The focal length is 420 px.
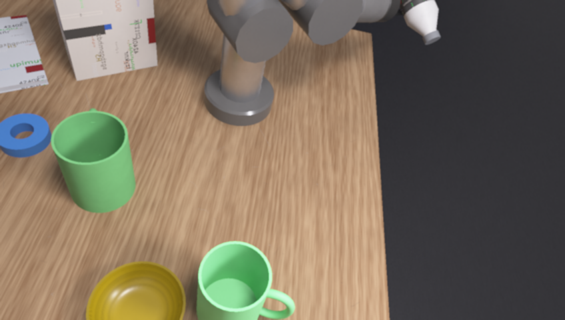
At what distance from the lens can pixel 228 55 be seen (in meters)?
0.664

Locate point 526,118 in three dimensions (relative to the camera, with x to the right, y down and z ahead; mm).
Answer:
(1237, -211, 2153)

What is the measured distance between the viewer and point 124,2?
26.53 inches

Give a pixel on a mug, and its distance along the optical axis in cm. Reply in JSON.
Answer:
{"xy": [237, 285], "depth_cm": 56.5}

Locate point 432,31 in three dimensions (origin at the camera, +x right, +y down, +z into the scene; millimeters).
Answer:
(281, -241, 795)

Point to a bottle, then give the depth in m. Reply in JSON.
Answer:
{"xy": [422, 18], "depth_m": 0.790}

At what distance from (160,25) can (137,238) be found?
0.488m

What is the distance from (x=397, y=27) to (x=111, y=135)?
2208 mm

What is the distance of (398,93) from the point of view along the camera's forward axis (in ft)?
6.866

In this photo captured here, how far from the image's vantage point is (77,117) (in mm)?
556

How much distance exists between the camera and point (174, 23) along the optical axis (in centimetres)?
88.9

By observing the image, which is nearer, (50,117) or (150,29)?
(50,117)

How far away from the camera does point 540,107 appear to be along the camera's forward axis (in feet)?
7.332

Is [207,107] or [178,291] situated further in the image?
[207,107]

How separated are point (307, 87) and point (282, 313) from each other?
0.466 m

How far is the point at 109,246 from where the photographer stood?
570mm

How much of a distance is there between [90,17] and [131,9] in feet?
0.209

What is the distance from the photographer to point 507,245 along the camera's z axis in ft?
5.386

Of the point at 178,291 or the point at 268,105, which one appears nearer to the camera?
the point at 178,291
